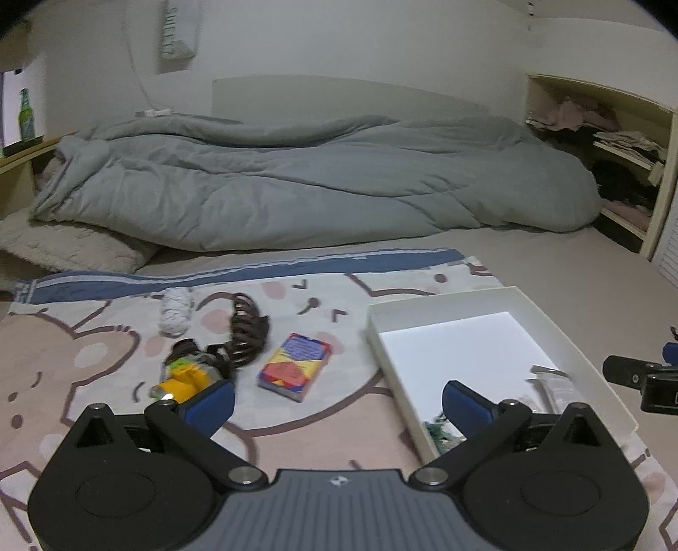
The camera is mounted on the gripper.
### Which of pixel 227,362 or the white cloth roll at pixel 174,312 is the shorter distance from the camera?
pixel 227,362

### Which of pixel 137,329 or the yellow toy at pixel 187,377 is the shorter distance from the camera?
yellow toy at pixel 187,377

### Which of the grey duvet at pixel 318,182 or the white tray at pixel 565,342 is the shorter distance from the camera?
white tray

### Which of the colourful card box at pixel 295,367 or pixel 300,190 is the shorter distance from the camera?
colourful card box at pixel 295,367

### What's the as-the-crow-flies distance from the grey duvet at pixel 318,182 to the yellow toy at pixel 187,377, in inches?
20.9

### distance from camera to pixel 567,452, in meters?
0.057

